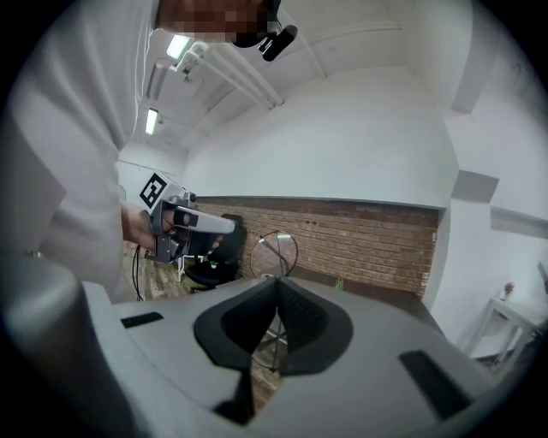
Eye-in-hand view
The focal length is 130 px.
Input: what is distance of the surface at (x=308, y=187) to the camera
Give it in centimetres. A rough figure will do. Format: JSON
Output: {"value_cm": 112}
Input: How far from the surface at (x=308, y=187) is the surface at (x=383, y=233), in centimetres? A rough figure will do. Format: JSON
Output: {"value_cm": 73}
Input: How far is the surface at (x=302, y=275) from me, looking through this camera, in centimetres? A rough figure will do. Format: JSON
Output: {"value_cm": 101}
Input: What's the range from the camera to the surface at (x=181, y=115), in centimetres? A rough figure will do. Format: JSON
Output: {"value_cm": 205}
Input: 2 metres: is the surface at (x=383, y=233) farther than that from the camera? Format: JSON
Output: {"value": false}
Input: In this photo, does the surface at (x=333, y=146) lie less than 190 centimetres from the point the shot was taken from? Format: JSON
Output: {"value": true}
